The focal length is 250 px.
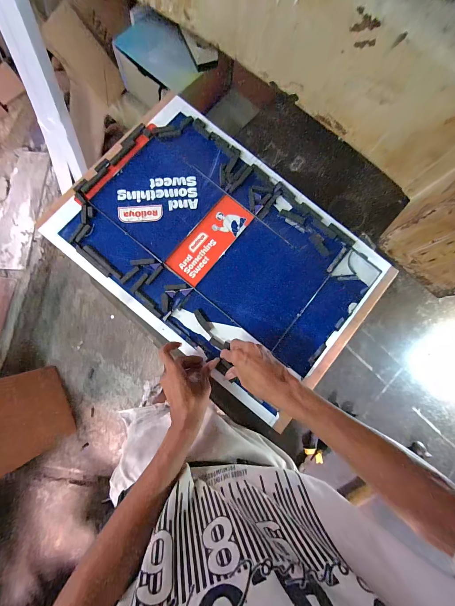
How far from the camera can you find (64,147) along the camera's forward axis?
0.955m

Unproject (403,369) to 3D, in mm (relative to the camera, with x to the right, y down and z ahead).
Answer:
(375, 142, 534)

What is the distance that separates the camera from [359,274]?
52.8 centimetres

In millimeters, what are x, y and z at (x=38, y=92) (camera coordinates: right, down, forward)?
(-593, -660, 785)

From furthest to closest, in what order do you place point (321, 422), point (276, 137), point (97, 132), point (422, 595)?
point (97, 132), point (276, 137), point (321, 422), point (422, 595)

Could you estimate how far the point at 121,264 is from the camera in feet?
1.619

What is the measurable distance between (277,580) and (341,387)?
14.66 inches

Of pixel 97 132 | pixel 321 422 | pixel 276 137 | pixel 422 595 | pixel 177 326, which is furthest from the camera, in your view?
pixel 97 132

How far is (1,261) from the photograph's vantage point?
1.138 m

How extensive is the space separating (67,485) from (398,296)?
1549 millimetres

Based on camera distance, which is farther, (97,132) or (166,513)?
(97,132)

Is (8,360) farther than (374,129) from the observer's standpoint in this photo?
Yes

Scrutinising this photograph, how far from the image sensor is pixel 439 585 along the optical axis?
22.0cm

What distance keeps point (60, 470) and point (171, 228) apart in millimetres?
1315

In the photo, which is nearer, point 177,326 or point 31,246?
point 177,326

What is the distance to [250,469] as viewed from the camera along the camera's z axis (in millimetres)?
360

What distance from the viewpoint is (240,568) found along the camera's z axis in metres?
0.212

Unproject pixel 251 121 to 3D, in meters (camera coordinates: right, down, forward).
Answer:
(0.055, -0.422, 0.583)

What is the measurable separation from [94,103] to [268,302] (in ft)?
3.725

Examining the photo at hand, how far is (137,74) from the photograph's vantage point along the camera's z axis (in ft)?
2.249

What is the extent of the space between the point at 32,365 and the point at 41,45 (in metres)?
1.162

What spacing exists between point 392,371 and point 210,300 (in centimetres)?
41.3

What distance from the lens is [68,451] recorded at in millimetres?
1180
